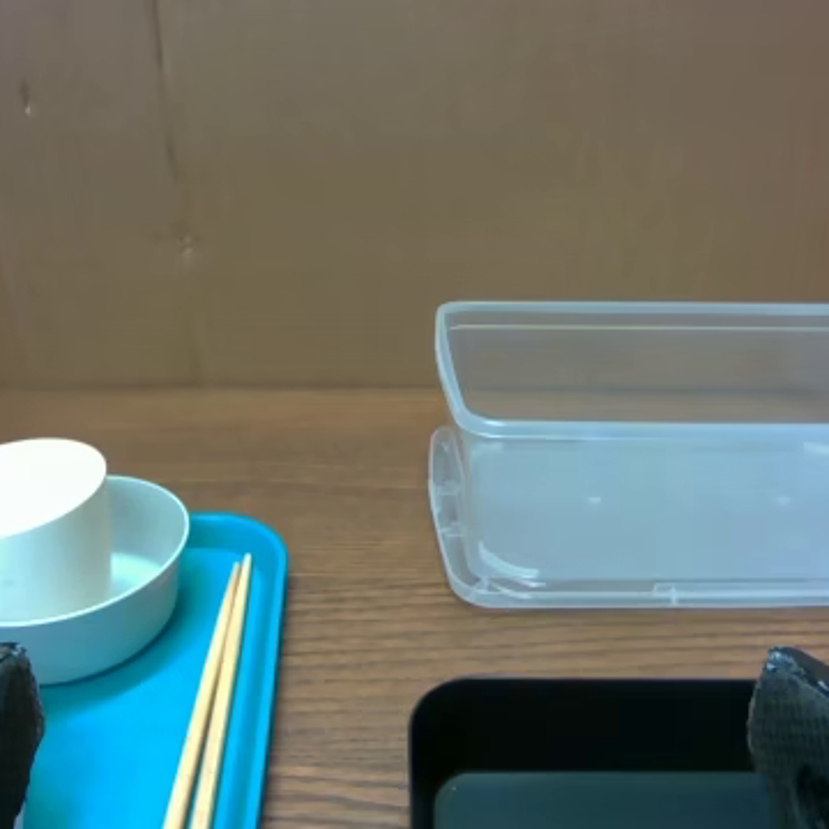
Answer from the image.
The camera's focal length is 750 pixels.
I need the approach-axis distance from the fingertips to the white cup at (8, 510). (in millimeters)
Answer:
194 millimeters
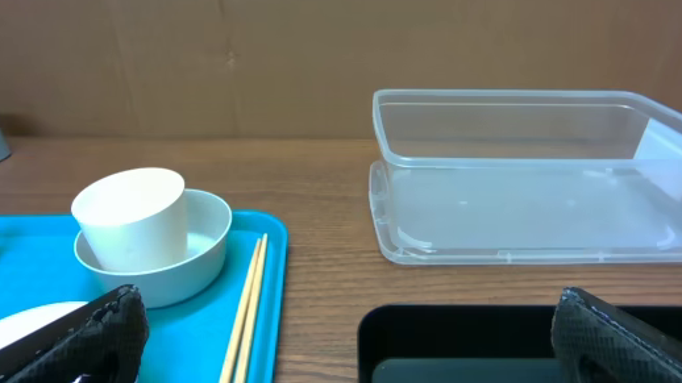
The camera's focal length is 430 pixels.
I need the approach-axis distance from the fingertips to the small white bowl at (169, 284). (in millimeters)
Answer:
177 millimeters
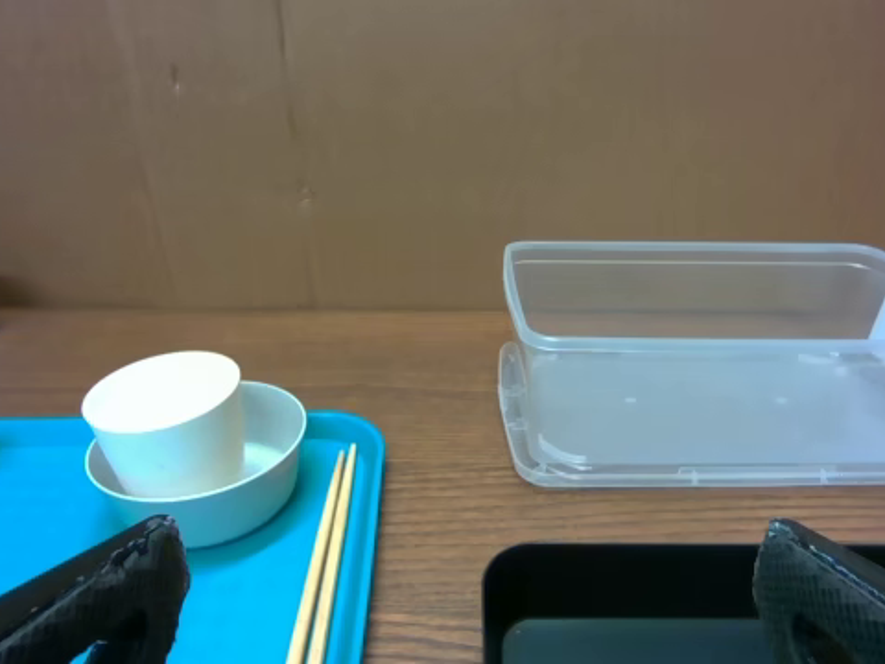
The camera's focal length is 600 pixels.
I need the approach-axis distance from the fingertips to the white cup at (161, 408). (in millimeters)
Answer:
195 millimeters
